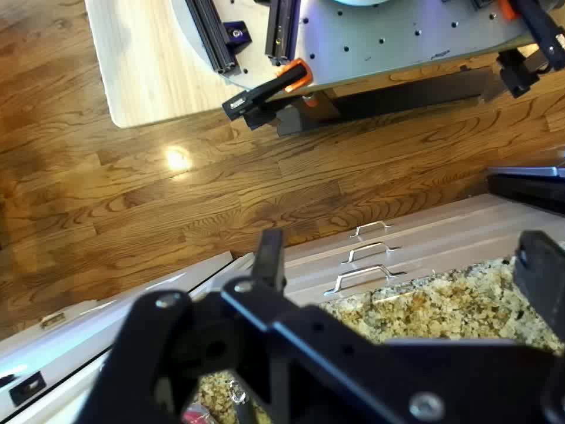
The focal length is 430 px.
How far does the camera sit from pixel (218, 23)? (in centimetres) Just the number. 50.5
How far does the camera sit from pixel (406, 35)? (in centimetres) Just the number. 48.8
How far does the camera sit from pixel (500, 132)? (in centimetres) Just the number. 147.9
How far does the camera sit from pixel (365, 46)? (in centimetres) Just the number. 49.8
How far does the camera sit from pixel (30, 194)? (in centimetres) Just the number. 185.1
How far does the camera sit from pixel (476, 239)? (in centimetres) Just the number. 72.5
